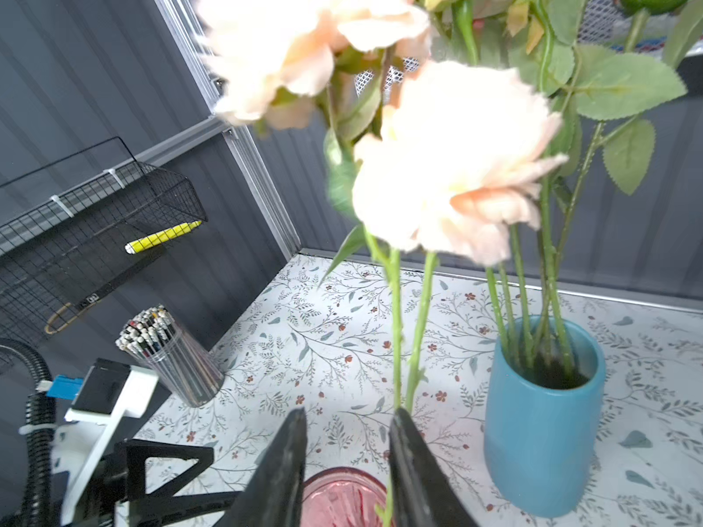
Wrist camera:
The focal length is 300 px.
Estimate, in the real 3D scene, the distance from pixel (x=309, y=471) to pixel (x=154, y=27).
a) 19.8 centimetres b) 79.8 centimetres c) 39.7 centimetres d) 9.8 centimetres
=> b
From this vantage point, how far off is pixel (x=413, y=447)?
a) 4.2 centimetres b) 7.4 centimetres
=> b
Along the viewing direction, how far away is pixel (x=475, y=419)?
a) 41.2 centimetres b) 19.8 centimetres c) 85.6 centimetres d) 9.5 centimetres
=> a
Distance from pixel (x=475, y=419) to pixel (x=501, y=21)?
a) 68.1 centimetres b) 41.8 centimetres
=> b
